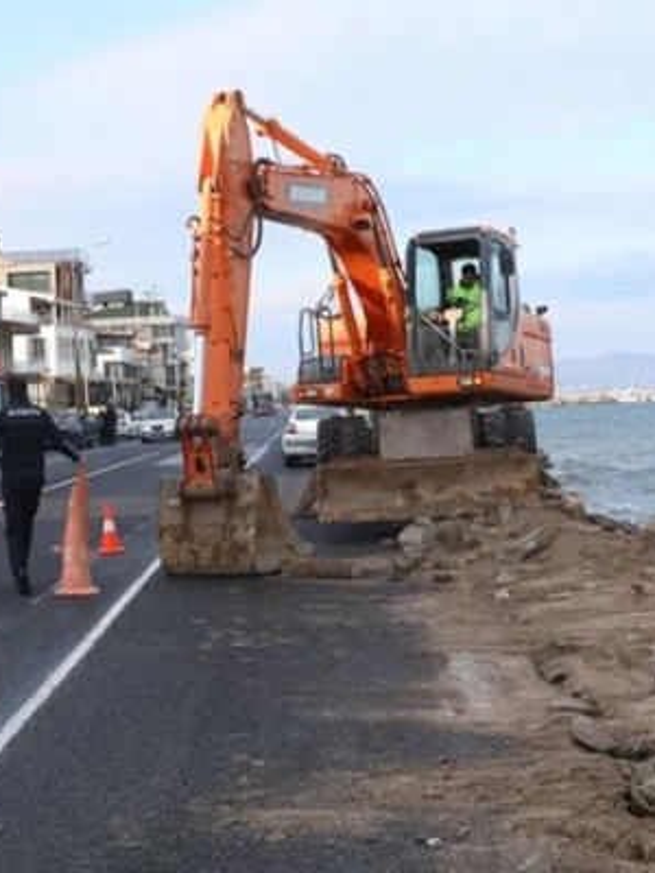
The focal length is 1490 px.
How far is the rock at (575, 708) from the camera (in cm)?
861.7
